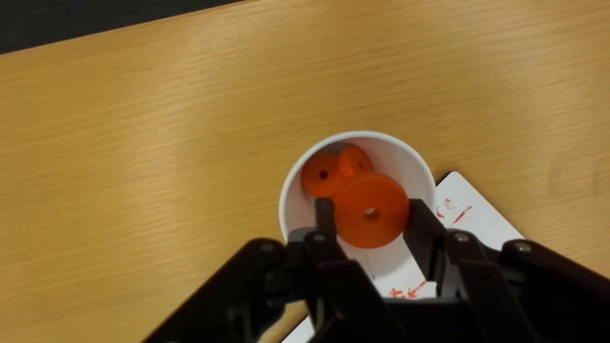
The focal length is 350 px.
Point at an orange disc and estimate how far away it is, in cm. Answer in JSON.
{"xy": [371, 200], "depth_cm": 16.2}
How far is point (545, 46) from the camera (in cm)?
28.9
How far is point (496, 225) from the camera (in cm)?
30.6
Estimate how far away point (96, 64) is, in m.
0.288
